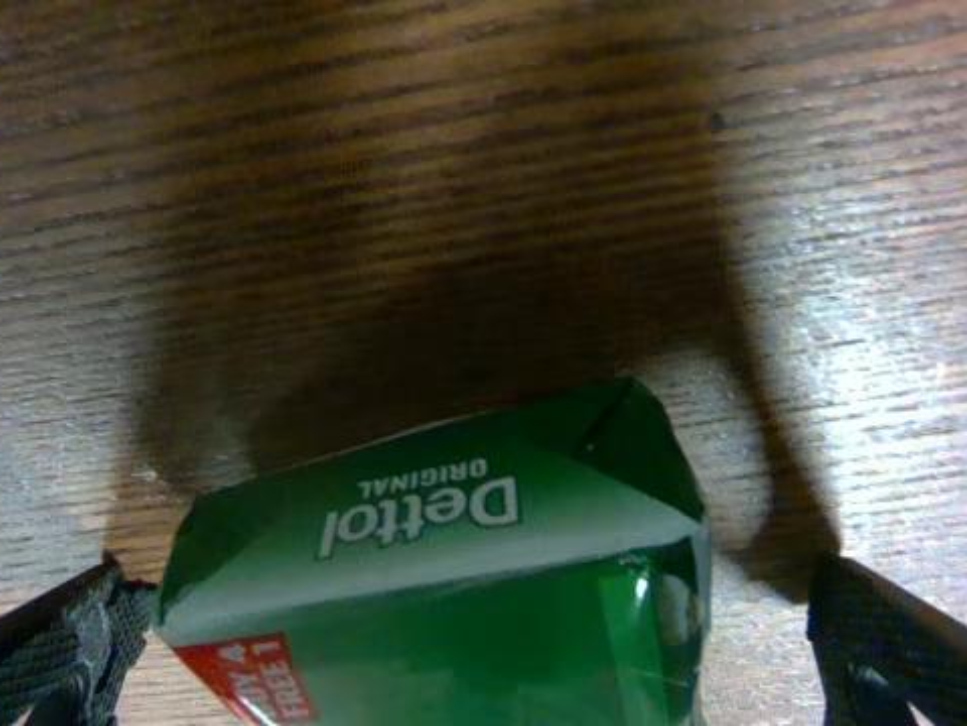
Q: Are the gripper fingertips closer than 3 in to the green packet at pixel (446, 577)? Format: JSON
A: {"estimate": true}
